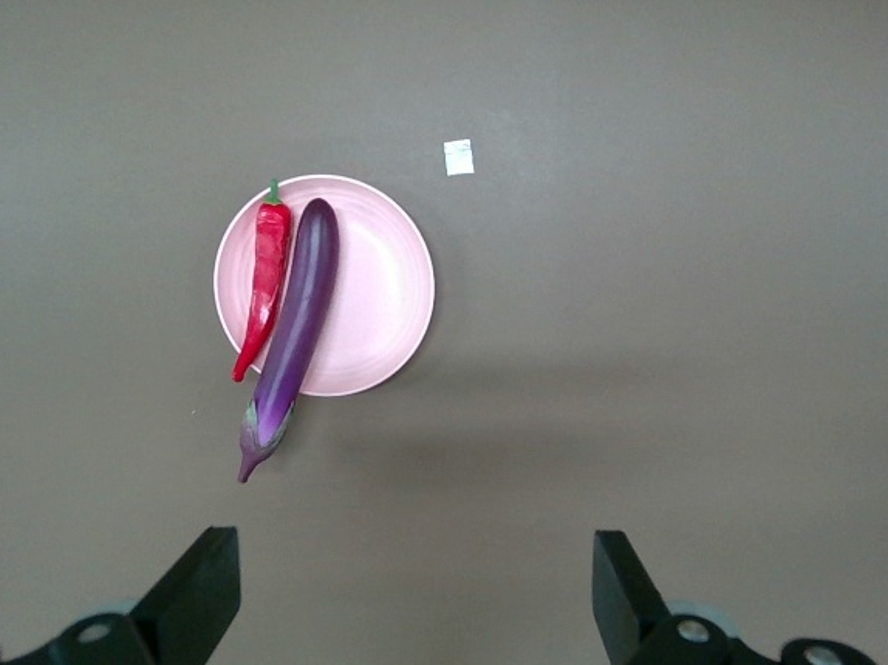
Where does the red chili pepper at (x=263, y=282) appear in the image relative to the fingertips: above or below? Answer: above
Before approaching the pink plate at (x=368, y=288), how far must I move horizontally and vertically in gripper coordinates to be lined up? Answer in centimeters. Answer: 7.1 centimeters left / 5.3 centimeters up
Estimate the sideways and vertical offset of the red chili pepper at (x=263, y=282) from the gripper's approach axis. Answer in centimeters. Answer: 16.0 centimeters left / 6.0 centimeters up
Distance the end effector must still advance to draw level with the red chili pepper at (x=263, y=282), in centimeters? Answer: ~37.1 centimeters
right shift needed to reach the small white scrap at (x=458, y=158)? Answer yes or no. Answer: yes
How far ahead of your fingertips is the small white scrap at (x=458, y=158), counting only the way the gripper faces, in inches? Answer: ~15.4 inches
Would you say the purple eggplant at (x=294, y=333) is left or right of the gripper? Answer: left
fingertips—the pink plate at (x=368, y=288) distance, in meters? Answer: ~0.402 meters
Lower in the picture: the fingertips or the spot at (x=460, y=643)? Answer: the spot at (x=460, y=643)
